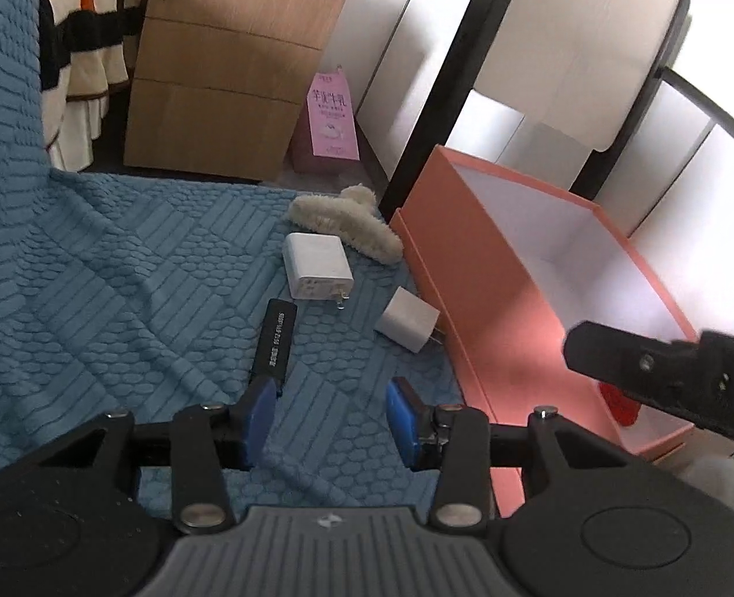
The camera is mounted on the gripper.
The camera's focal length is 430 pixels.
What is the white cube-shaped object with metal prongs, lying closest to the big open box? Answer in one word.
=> Charger
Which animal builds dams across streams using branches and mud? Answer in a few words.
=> The beaver
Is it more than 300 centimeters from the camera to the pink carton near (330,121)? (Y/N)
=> N
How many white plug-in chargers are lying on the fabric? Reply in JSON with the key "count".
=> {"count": 2}
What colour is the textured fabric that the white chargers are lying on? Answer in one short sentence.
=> The fabric is blue.
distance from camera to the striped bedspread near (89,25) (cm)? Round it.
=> ~47 centimeters
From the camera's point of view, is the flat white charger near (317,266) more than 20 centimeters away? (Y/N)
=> Y
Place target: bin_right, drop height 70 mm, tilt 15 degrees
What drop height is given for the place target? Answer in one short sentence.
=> The drop height is 70 mm.
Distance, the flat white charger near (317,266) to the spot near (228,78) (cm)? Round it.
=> ~72 centimeters
